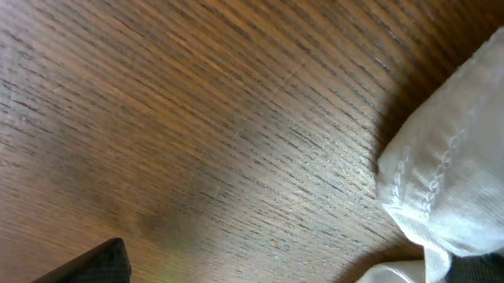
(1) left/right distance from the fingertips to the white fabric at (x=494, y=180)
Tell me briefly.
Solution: My estimate is 4.4 cm right.
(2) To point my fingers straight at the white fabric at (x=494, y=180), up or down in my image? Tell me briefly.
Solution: Shift up.
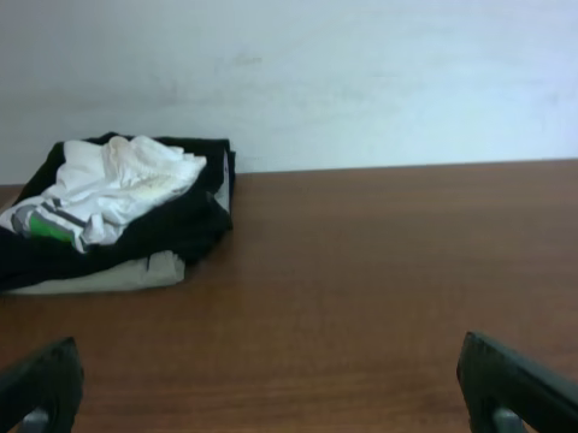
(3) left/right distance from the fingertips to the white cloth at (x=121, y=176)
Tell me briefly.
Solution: My estimate is 18.2 cm left.
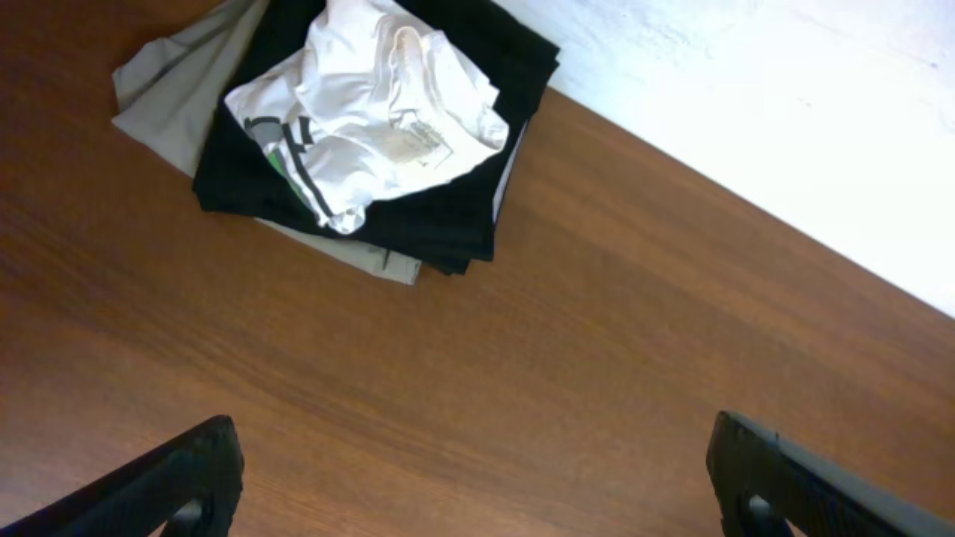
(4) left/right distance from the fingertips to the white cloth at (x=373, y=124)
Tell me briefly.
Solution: My estimate is 9.0 cm left.
